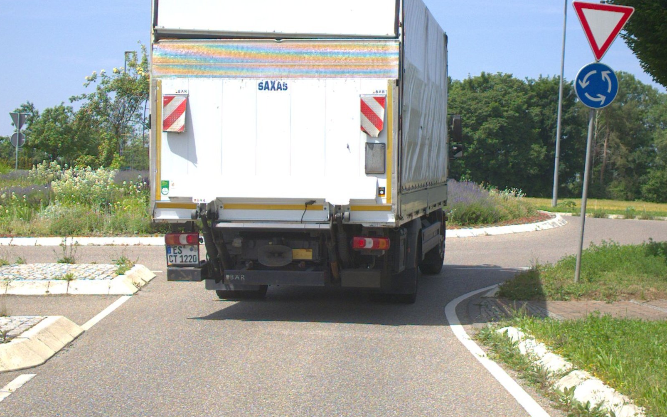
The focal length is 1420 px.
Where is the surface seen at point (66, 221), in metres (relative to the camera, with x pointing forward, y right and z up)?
(29.34, -5.50, -0.27)

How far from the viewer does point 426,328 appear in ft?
46.8

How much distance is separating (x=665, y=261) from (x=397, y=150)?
770cm

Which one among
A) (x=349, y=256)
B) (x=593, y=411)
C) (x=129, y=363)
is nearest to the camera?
(x=593, y=411)

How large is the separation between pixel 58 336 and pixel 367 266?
356 cm

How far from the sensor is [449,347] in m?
12.7

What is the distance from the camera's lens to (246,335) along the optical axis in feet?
44.2

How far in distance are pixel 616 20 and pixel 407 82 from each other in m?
5.72

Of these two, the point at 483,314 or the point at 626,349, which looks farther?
the point at 483,314

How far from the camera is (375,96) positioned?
13882 mm

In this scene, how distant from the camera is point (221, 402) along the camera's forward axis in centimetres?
944

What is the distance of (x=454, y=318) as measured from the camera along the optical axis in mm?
15389

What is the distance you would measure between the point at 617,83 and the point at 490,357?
7439 mm

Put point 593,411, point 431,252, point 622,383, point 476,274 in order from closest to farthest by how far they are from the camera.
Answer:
point 593,411 → point 622,383 → point 431,252 → point 476,274

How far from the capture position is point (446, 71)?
1871 centimetres

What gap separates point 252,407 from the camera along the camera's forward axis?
9.27 m

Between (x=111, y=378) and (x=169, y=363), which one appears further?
(x=169, y=363)

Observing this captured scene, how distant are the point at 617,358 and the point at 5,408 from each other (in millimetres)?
4302

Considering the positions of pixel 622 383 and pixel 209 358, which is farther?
pixel 209 358

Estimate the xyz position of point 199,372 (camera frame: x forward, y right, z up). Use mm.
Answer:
(10867, -1020, -1243)

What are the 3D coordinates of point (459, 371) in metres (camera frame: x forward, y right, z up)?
(11.15, 0.99, -1.27)

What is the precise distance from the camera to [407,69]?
13.8m

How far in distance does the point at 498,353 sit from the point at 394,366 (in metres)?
1.40
